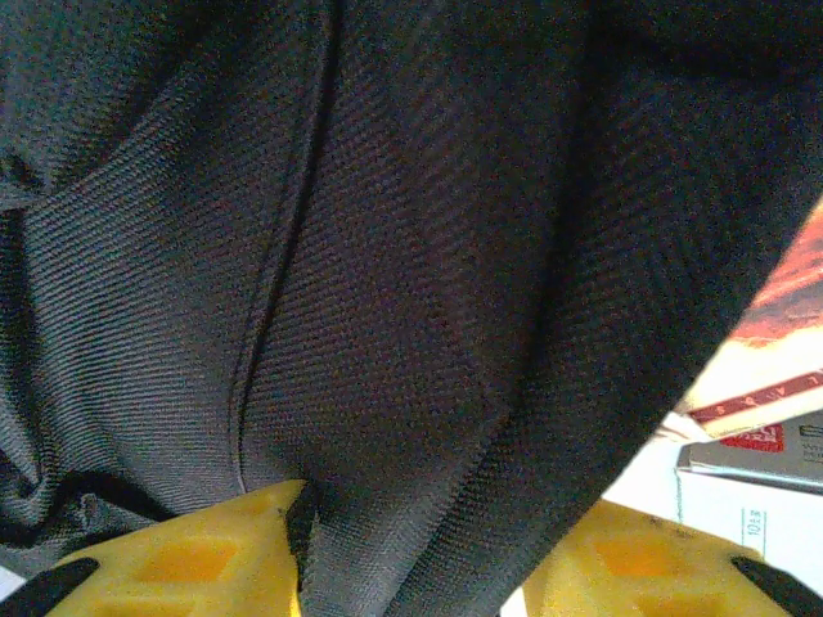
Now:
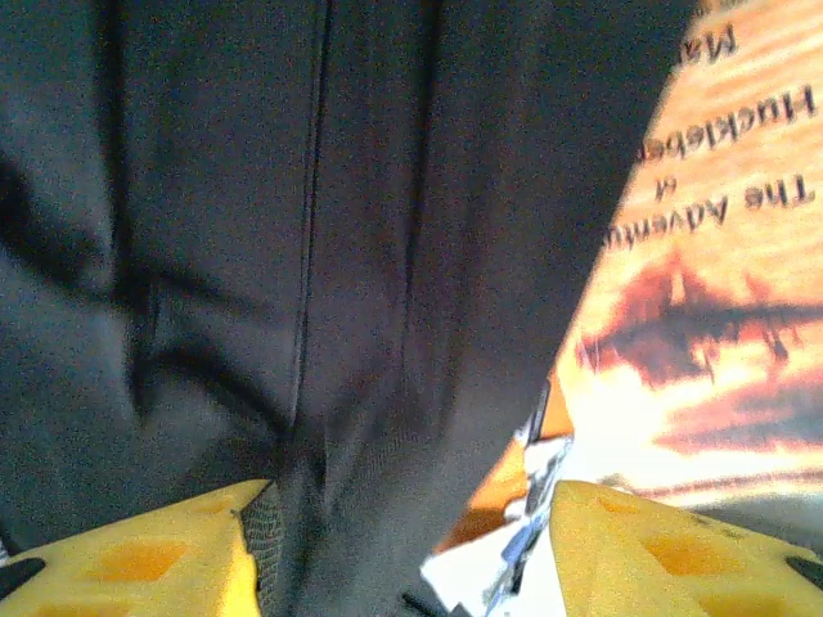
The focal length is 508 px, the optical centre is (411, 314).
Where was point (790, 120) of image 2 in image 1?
out of view
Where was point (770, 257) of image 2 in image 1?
out of view
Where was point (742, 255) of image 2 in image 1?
out of view
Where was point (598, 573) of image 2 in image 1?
on the gripper
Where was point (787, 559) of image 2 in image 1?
on the gripper
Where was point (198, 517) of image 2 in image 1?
on the gripper
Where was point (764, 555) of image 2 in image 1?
on the gripper
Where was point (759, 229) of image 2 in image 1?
out of view
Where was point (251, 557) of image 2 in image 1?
on the gripper
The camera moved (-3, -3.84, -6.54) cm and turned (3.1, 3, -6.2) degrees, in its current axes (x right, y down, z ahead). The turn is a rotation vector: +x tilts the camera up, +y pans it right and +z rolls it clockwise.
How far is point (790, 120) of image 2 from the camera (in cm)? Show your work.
Same point in image 1: out of view, so can't triangulate
Estimated depth: about 14.6 cm
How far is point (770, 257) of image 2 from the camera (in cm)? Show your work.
Same point in image 1: out of view, so can't triangulate
Estimated depth: about 16.1 cm
